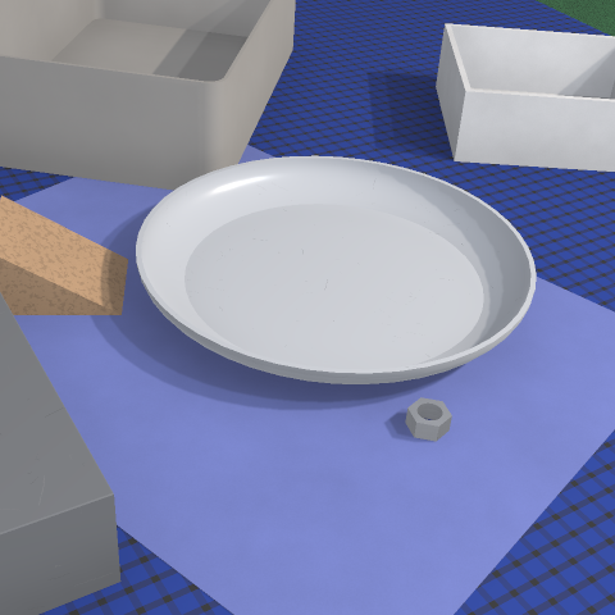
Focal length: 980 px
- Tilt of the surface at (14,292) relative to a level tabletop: 90 degrees
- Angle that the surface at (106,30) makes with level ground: 0 degrees
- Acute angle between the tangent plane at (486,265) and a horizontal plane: 25 degrees
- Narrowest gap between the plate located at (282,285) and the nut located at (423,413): 10 mm
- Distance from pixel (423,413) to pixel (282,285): 132 mm
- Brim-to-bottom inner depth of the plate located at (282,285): 22 mm
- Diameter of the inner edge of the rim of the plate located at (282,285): 226 mm
